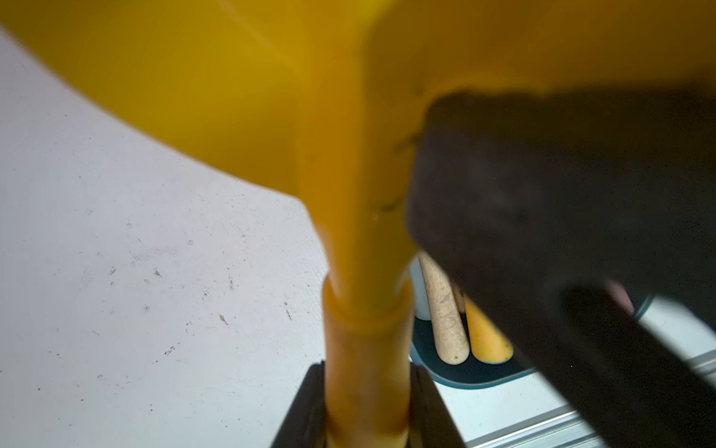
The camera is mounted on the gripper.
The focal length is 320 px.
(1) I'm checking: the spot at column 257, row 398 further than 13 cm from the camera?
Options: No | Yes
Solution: Yes
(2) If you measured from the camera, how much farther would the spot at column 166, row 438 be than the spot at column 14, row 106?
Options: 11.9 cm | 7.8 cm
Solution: 11.9 cm
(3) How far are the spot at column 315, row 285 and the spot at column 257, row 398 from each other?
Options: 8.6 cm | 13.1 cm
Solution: 13.1 cm
